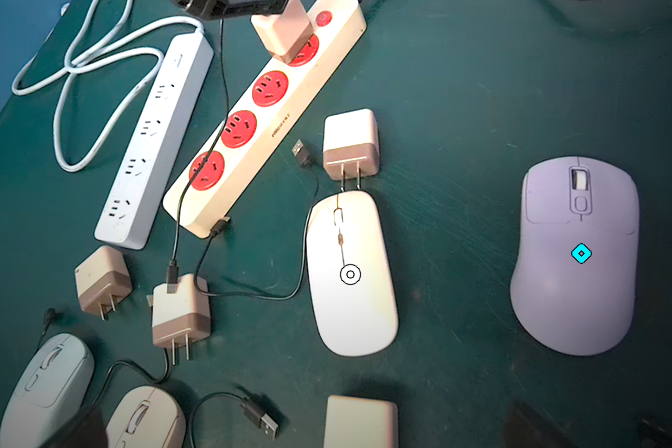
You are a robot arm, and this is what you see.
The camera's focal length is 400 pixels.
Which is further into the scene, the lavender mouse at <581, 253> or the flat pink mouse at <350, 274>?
The flat pink mouse is further away.

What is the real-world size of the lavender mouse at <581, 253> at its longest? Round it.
Best guess, 0.11 metres.

